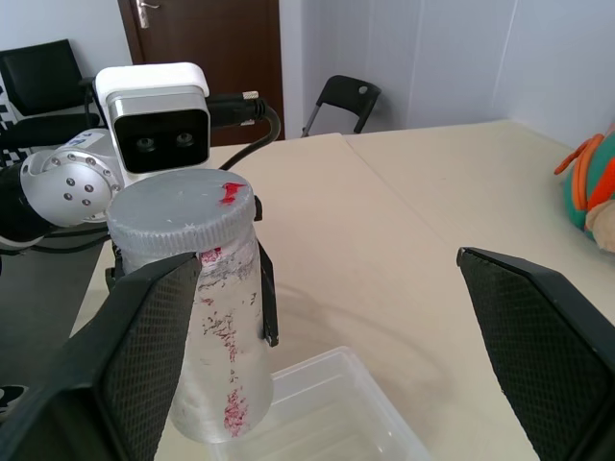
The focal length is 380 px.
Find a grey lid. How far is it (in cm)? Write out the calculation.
Pixel: (180, 211)
Endpoints: (108, 223), (254, 200)
Apparent size = sqrt((254 - 108)^2 + (223 - 200)^2) = 148 px
Physical size: about 5.2 cm
Depth = focal length * physical size / apparent size = 380 * 5.2 / 148 = 13.4 cm
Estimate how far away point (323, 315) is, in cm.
35.4
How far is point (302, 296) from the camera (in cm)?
37.5
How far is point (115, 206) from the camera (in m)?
0.139
